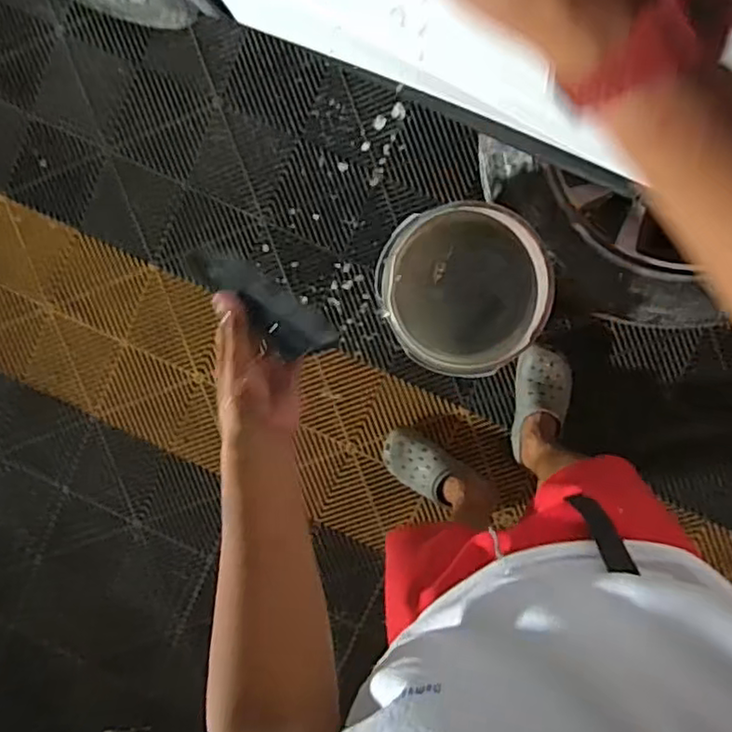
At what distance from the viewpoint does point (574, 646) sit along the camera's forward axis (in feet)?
1.216

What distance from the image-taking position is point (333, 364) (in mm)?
1515

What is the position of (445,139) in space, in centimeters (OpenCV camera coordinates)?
(17.8, -50.6, 146.1)

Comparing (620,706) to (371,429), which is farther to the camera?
(371,429)

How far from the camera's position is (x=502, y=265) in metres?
1.332

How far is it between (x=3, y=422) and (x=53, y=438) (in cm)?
13.1

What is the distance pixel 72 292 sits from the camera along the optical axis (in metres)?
1.555

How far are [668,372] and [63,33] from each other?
5.137ft

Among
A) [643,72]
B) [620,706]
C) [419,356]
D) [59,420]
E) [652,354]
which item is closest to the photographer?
[643,72]

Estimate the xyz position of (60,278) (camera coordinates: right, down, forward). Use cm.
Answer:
(-73.9, -21.1, 155.3)

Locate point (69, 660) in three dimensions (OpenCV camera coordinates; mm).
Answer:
(-766, 761, 1626)

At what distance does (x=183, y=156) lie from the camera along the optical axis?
152.6 centimetres

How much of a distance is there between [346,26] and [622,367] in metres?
0.933

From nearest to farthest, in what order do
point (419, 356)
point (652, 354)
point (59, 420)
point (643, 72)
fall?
point (643, 72)
point (419, 356)
point (652, 354)
point (59, 420)

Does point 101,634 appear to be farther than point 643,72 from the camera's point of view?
Yes

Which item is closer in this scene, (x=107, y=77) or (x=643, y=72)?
(x=643, y=72)

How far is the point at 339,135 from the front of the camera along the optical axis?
1476 mm

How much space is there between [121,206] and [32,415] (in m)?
0.556

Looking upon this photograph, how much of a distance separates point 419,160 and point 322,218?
0.840ft

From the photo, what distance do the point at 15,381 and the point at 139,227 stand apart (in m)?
0.475

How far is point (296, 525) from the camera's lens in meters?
0.531

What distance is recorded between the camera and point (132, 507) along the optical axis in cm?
165.8

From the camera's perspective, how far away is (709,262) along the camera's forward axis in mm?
325
